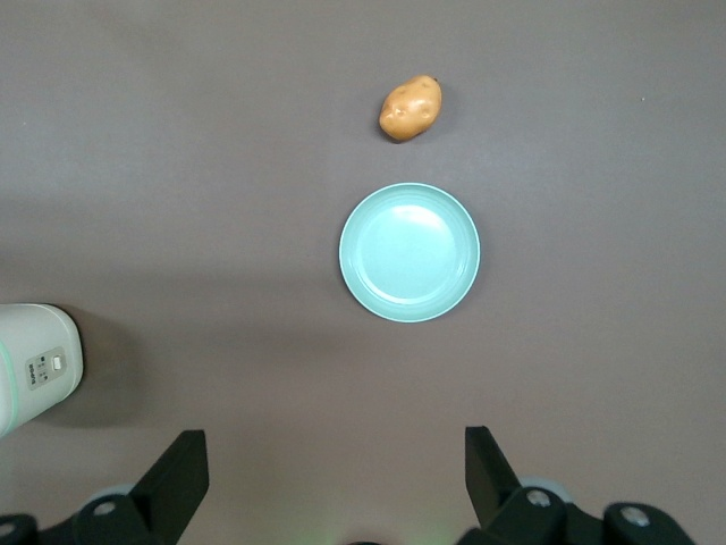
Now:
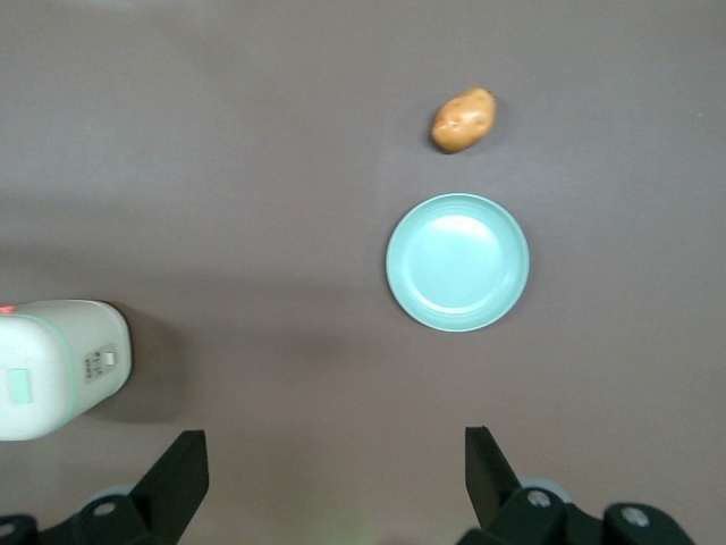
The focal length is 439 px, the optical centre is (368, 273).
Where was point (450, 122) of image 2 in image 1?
[397, 110]
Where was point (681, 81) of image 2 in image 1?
[624, 65]
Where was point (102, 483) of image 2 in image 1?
[59, 490]
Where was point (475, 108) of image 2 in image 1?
[421, 96]
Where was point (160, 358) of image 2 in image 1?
[114, 359]
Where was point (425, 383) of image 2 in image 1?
[384, 374]
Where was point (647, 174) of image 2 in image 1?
[594, 159]
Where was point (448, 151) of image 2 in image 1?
[397, 140]
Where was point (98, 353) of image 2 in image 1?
[43, 358]
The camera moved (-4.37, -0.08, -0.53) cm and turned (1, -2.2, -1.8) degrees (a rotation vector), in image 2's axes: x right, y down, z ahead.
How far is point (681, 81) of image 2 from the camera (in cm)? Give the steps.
In image 1: (624, 65)
Lens distortion: small
Without the rotation = (624, 65) rotated by (-1, 2.2, 1.8) degrees = (651, 78)
Disparity in x = 651 - 681 = -30 px
Pixels from centre = 651 - 368 = 283 px
Depth = (focal length * move right - pixels from centre * move ahead) / disparity = (439 * (-4.37) - 283 * (-0.53)) / (-30) = (-1918.43 - (-149.99)) / (-30) = -1768.44 / (-30) = 58.9 cm
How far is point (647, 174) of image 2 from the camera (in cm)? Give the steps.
In image 1: (594, 159)
Lens distortion: small
Without the rotation = (594, 159) rotated by (-1, 2.2, 1.8) degrees = (618, 172)
Disparity in x = 618 - 647 = -29 px
Pixels from centre = 618 - 368 = 250 px
Depth = (focal length * move right - pixels from centre * move ahead) / disparity = (439 * (-4.37) - 250 * (-0.53)) / (-29) = (-1918.43 - (-132.5)) / (-29) = -1785.93 / (-29) = 61.6 cm
